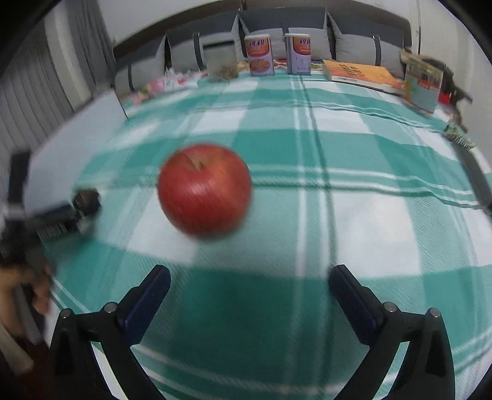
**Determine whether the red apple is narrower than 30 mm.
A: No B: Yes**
A

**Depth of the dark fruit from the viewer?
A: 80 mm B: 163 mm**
B

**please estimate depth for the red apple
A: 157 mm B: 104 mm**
B

